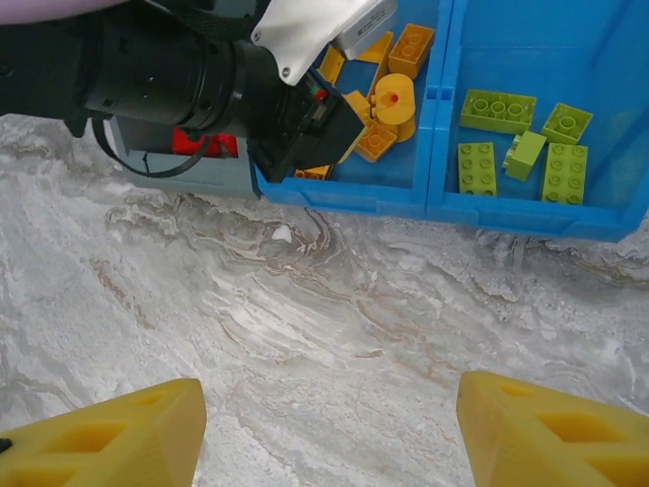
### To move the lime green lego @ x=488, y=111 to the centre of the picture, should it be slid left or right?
left

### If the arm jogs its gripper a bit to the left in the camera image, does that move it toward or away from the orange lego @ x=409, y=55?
away from

